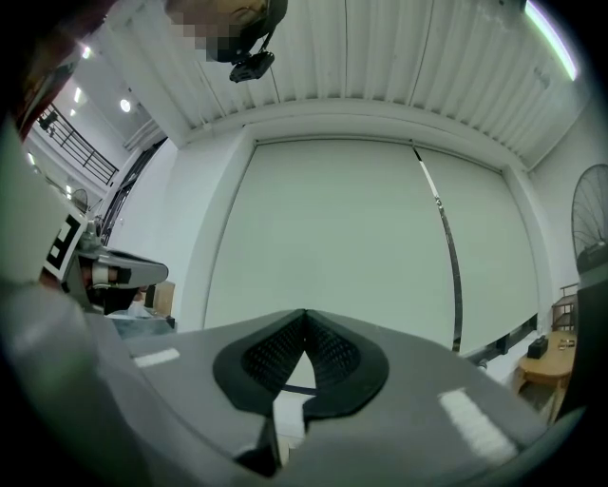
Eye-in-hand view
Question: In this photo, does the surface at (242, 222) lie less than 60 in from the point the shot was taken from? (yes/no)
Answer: Yes

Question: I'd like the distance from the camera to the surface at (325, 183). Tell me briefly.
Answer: About 42.7 in.

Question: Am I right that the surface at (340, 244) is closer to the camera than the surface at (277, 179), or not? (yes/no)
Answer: Yes

